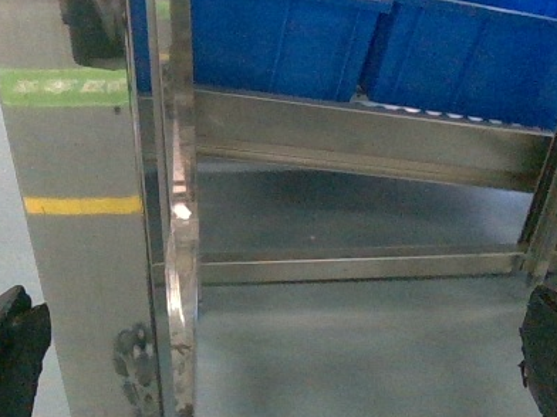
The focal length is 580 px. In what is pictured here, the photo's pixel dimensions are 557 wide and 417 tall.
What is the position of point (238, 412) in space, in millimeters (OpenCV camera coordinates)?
(-54, 262, 742)

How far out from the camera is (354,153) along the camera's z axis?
2.859 ft

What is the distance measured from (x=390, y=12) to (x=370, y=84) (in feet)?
0.402

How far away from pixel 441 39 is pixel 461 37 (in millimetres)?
30

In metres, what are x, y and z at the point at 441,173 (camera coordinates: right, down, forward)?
(0.251, -0.056, 0.910)

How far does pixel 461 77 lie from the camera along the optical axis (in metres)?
0.882

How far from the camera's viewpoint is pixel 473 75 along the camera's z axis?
2.902 feet

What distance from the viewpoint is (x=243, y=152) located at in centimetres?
85.4

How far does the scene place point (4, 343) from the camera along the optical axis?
0.270 ft

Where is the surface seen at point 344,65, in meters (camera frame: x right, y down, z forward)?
(0.095, -0.211, 0.840)

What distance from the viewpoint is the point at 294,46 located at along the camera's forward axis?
0.811 meters

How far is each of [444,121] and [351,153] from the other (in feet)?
0.470

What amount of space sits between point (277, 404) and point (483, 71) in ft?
1.888

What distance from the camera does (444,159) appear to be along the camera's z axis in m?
0.899

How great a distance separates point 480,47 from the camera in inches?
33.78

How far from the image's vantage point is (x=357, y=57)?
2.738ft
